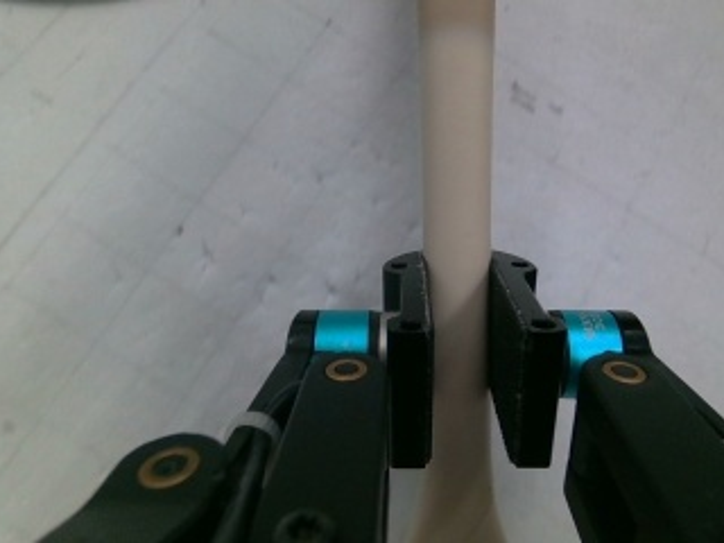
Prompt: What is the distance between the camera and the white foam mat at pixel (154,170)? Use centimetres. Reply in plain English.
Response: 12.5 cm or so.

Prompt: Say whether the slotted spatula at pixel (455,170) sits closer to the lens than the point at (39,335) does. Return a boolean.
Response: True

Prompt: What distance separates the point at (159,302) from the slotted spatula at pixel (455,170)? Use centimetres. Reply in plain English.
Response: That's roughly 7.7 cm.

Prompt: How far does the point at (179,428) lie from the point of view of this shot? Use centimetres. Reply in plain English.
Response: The depth is 11.6 cm.

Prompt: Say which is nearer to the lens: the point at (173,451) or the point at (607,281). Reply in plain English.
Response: The point at (173,451).

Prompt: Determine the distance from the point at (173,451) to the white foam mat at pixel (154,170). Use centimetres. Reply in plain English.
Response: It comes to 8.5 cm.

